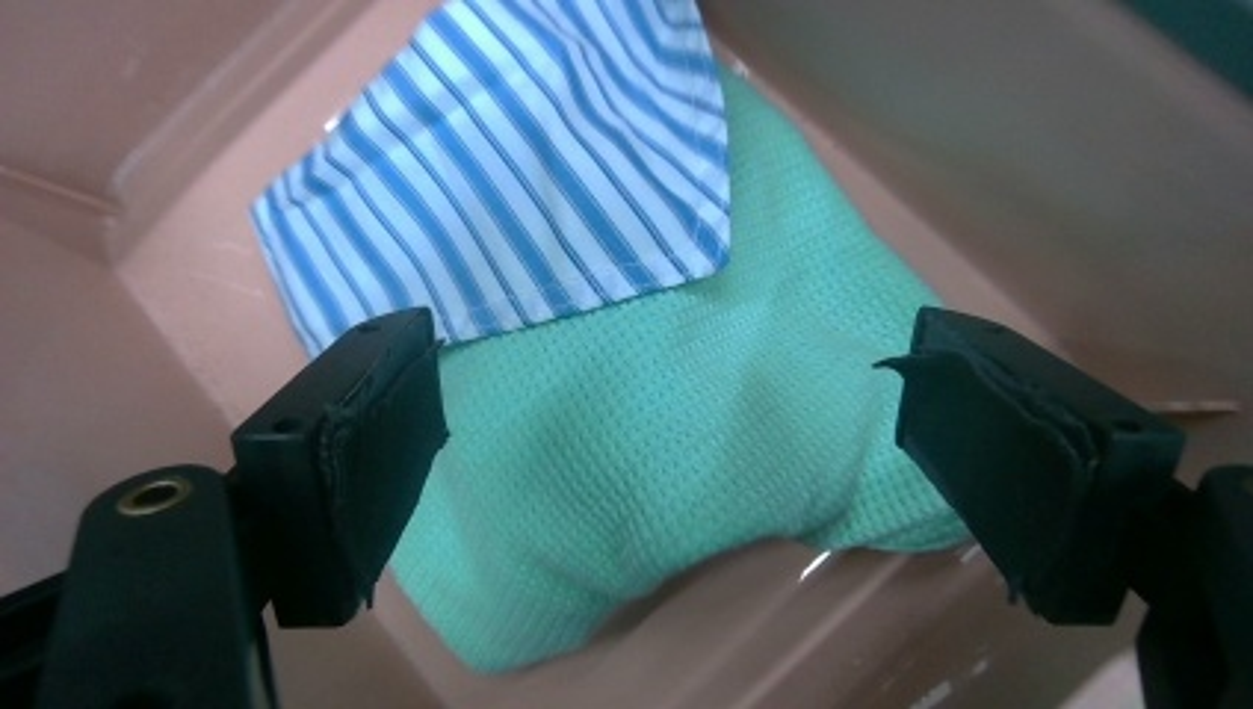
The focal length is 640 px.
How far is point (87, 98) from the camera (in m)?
0.172
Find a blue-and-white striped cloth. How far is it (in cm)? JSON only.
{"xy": [506, 196], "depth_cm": 13.8}
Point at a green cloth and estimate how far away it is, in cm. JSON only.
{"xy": [672, 420], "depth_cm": 11.9}
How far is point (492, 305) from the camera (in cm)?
13.5
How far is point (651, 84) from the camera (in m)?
0.140
